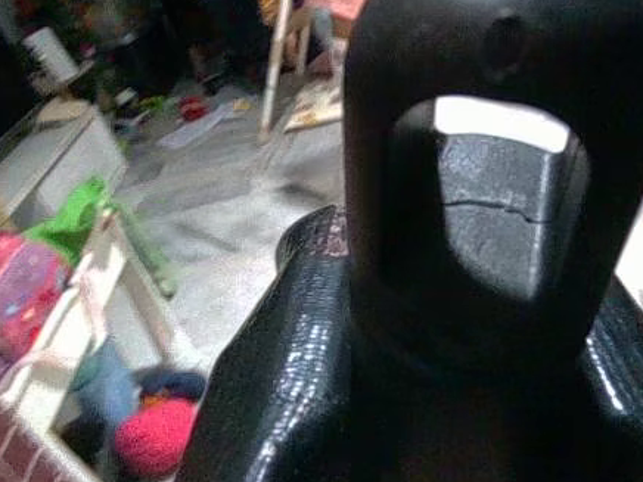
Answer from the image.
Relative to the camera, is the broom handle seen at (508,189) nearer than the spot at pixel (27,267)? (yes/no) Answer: Yes.
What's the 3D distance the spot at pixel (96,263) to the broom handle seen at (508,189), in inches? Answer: They're about 43.6 in apart.
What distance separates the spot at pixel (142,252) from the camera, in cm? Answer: The depth is 126.5 cm.
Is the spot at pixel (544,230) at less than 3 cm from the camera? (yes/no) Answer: No.
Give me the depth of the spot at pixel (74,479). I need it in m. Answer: 0.856 m or so.
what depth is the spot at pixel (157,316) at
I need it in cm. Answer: Maybe 128.0 cm.
